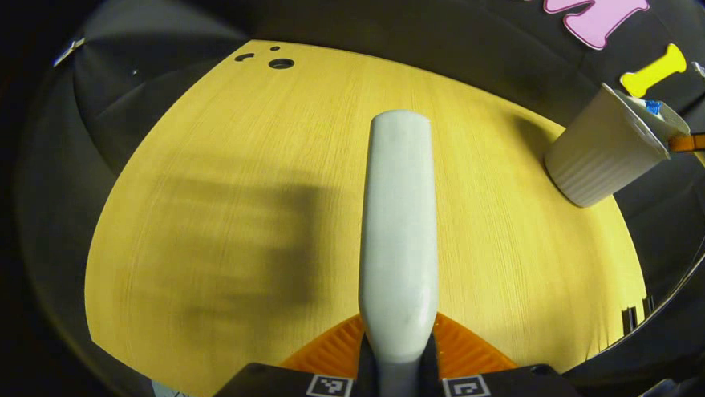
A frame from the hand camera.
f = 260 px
Camera distance of the point at (248, 338)? 7.7 inches
Can you estimate how far the point at (202, 189) is from the broom at (399, 225)? 10.4 inches
What's the camera's distance to the point at (176, 158)? 11.5 inches
What distance separates the broom at (399, 225) from the camera? 4.4 inches
how far is it the point at (176, 158) to the point at (237, 346) 10.8 inches
